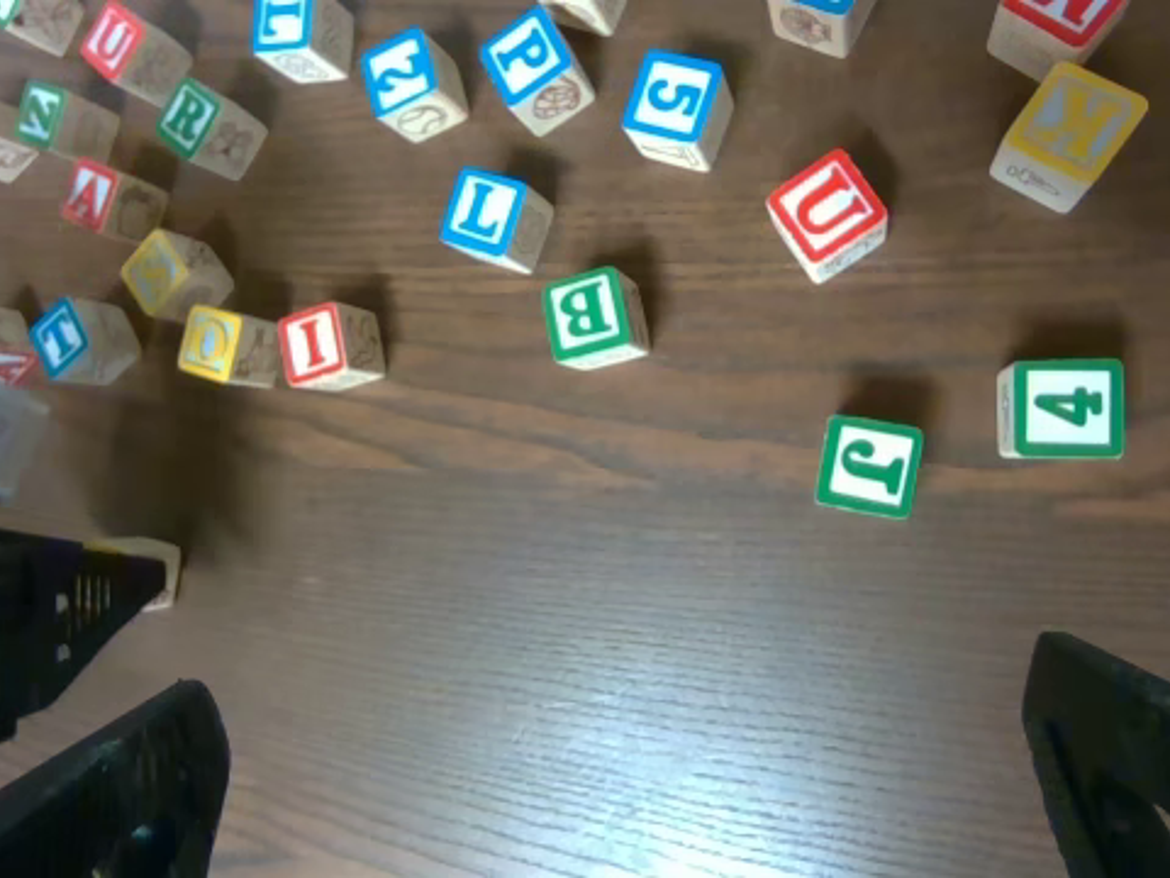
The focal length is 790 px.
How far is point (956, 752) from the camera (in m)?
0.275
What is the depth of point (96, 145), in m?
0.400
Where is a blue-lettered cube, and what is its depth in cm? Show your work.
Position in the image: (498, 218)
Endpoints: (449, 203), (546, 236)
Span in pixels = √((546 - 449)² + (236 - 203)²) = 102 px
Physical span ≈ 4.0 cm
Distance from the camera = focal length × physical span / span in pixels = 790 × 4.0 / 102 = 31.0 cm
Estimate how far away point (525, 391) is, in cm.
33.1
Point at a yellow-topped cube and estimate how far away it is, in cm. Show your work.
Position in the image: (1083, 113)
Endpoints: (1024, 107), (1107, 164)
Span in pixels = √((1107 - 1024)² + (164 - 107)²) = 101 px
Physical span ≈ 3.0 cm
Distance from the camera = focal length × physical span / span in pixels = 790 × 3.0 / 101 = 23.5 cm
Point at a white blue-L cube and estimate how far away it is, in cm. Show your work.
Position in the image: (532, 62)
Endpoints: (500, 94), (571, 52)
Span in pixels = √((571 - 500)² + (94 - 52)²) = 82 px
Physical span ≈ 3.1 cm
Distance from the camera = focal length × physical span / span in pixels = 790 × 3.1 / 82 = 29.9 cm
